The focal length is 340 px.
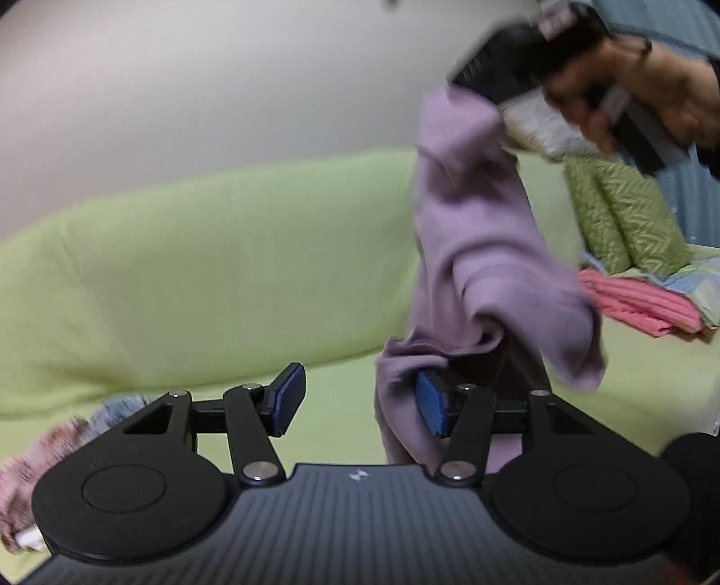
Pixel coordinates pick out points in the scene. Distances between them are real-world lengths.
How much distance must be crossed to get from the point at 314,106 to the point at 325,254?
0.60 metres

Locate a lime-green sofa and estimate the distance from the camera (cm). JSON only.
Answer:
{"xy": [203, 279], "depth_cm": 66.8}

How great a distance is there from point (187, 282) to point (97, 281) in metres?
0.23

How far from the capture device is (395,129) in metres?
1.06

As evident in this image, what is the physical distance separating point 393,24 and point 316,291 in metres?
1.06

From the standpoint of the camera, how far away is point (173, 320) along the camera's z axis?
663 mm

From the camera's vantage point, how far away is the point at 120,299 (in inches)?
24.02

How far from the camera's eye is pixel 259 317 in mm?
718

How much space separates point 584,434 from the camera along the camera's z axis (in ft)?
0.23

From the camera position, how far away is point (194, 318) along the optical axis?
678 mm

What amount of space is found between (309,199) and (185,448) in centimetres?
69.4

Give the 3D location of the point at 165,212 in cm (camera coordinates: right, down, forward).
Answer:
(-42.6, -18.9, 62.0)

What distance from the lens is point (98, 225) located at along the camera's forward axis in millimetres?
573

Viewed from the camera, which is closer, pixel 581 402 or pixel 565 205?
pixel 581 402

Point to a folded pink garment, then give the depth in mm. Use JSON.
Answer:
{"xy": [644, 306], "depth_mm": 642}

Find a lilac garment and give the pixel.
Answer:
(486,252)

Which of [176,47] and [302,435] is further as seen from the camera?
[176,47]

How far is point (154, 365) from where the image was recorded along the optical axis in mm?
660

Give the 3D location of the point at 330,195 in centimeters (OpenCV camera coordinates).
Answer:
(-7.0, -23.1, 71.8)

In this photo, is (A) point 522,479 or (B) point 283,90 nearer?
(A) point 522,479
